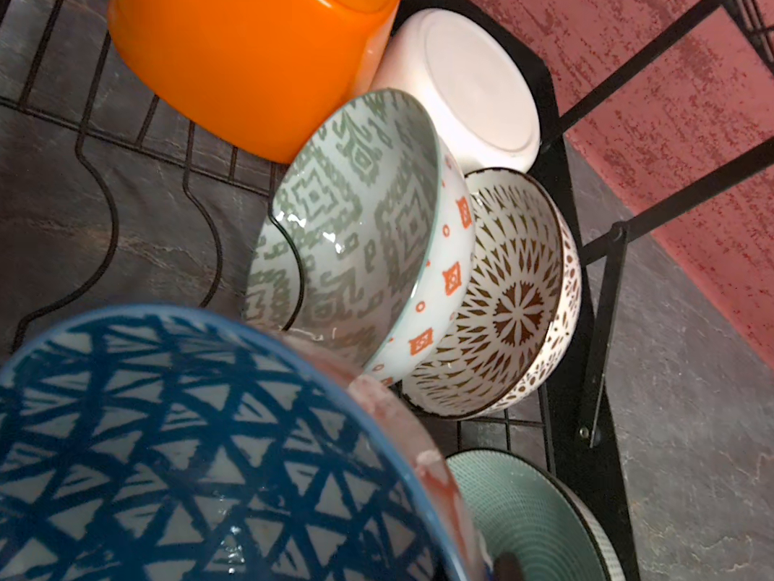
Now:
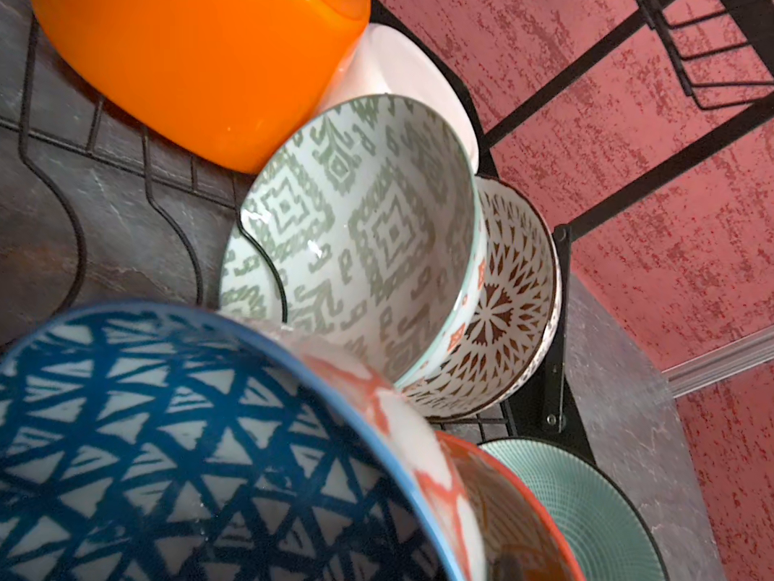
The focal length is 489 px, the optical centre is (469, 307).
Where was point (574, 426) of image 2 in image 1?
[607, 443]
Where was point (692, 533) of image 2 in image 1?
out of view
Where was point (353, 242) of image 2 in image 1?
[378, 232]
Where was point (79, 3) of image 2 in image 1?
[132, 17]
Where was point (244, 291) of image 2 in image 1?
[271, 274]
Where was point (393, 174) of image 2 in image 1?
[412, 167]
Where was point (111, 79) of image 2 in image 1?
[160, 82]
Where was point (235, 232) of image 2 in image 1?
[267, 219]
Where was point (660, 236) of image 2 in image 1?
out of view
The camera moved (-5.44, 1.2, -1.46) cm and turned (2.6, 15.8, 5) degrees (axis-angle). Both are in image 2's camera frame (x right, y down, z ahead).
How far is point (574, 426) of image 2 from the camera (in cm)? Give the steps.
Match in image 1: (607, 443)
Lens distortion: small, but non-square pixels can throw off triangulation
Depth ~ 28.7 cm
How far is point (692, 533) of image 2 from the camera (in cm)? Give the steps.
Match in image 1: out of view, so can't triangulate
Depth ~ 57.0 cm
